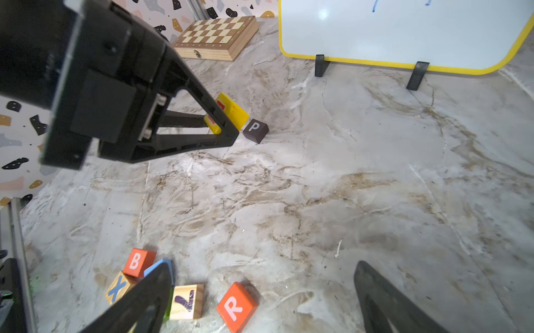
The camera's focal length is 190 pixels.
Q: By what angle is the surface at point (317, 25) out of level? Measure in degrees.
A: 68
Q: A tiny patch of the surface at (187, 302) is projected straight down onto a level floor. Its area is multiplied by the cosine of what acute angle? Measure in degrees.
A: 2
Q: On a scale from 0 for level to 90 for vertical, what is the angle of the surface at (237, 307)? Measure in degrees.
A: 2
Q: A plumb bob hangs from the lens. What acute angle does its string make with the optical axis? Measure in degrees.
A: 35
